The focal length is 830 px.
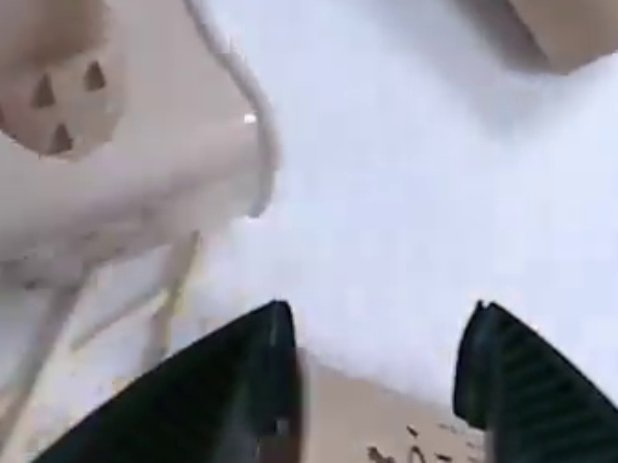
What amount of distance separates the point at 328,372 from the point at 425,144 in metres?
0.101

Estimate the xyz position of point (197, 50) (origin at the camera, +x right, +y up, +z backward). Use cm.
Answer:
(-2.5, 4.0, -18.3)

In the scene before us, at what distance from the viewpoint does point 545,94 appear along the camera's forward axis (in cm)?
28.4

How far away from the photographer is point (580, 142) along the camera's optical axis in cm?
28.3

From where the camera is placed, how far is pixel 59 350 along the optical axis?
0.240m

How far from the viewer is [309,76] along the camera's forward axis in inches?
10.70

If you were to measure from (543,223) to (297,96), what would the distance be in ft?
0.303

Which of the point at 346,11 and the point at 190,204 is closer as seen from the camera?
the point at 190,204

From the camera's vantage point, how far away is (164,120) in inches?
7.02

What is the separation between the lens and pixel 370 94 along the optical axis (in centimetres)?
27.4

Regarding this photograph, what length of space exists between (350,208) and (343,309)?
33 millimetres

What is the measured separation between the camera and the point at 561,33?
0.802 ft

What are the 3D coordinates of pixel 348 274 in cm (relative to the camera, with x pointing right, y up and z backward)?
(1.2, -1.4, -26.1)

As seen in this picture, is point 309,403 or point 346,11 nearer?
point 309,403

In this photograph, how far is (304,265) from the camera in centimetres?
25.9

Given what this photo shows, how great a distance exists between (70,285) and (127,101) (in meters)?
0.084

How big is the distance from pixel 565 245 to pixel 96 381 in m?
0.155

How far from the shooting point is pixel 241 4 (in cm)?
27.2

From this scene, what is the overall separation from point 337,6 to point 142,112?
121mm

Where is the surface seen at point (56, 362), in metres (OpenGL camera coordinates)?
(-0.071, -0.037, -0.239)

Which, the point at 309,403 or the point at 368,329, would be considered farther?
the point at 368,329
